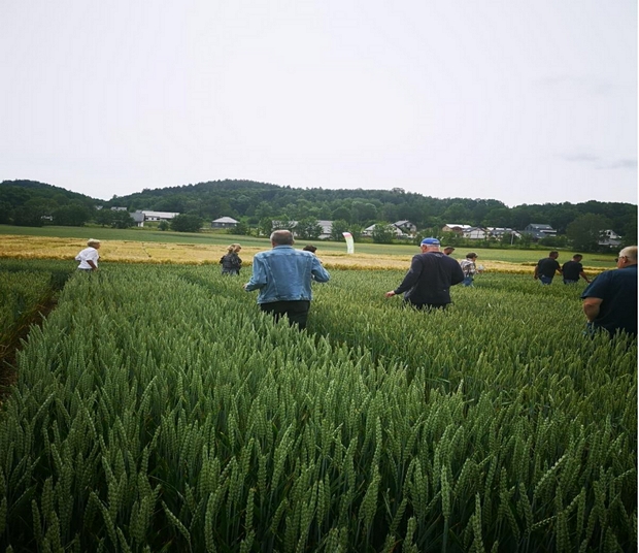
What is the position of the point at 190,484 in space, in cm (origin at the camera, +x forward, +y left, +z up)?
(117, 35, -56)

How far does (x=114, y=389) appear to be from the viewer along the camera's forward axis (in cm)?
174

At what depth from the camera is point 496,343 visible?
3.02 metres

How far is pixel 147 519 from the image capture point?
938mm

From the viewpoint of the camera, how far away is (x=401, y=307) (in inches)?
207

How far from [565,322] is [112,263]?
1236 cm

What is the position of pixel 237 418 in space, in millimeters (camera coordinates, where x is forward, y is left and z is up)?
(1523, 288, -498)

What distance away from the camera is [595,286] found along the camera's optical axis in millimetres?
3184

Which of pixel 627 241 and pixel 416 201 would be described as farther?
pixel 416 201

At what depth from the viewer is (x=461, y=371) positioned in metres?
2.44

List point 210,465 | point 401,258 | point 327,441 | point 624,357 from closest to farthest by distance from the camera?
point 210,465 → point 327,441 → point 624,357 → point 401,258

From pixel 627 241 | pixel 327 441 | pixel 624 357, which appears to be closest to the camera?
pixel 327 441

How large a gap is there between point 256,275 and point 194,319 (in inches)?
27.0

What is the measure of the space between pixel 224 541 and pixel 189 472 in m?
0.22

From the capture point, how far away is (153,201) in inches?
478

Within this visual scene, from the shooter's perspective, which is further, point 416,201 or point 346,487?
point 416,201

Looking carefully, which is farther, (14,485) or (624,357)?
(624,357)

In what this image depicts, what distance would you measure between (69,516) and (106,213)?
9.95m

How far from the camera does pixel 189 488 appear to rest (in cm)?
99

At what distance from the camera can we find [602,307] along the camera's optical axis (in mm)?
3363

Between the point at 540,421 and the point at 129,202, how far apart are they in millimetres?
11058

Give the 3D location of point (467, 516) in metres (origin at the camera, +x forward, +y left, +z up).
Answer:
(1.16, -0.40, -0.64)

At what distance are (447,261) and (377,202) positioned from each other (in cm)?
904
